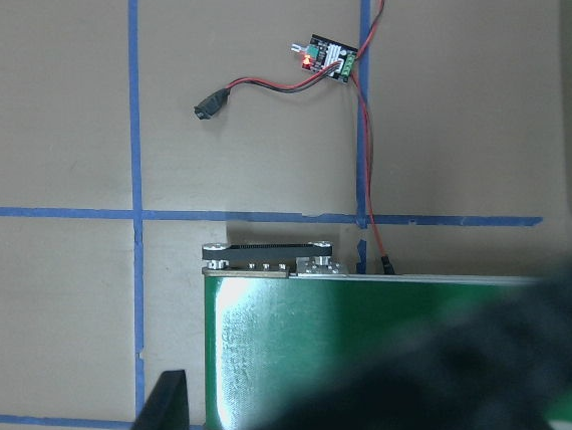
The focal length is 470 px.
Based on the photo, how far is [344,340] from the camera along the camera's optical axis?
428 mm

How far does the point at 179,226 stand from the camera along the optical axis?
50.3cm

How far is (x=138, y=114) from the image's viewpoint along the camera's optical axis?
0.495 meters

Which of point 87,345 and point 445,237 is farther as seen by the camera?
point 87,345

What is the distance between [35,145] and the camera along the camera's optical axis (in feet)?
1.659

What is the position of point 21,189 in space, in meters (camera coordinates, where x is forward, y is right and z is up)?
(0.511, -0.290, 0.028)

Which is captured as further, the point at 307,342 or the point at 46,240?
the point at 46,240

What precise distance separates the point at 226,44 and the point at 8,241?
1.058ft

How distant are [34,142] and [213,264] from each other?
0.251 meters

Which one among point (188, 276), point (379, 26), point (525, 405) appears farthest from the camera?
point (188, 276)

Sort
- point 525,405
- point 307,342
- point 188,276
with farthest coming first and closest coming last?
point 188,276, point 307,342, point 525,405

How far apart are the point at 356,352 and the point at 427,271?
4.87 inches

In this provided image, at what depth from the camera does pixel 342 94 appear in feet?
1.571

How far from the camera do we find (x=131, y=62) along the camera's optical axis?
0.491 metres

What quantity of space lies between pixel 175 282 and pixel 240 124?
18.6cm

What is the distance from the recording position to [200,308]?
1.672 feet

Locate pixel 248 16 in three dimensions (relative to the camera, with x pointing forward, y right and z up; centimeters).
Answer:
(47.9, -3.9, 20.5)

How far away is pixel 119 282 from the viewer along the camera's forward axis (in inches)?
20.20

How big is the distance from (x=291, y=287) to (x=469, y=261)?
19.6cm

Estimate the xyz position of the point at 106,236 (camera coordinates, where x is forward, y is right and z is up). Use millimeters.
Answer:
(509, -195, -24)

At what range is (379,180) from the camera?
1.590 ft

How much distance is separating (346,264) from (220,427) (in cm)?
20.2

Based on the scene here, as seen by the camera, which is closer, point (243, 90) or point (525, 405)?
point (525, 405)
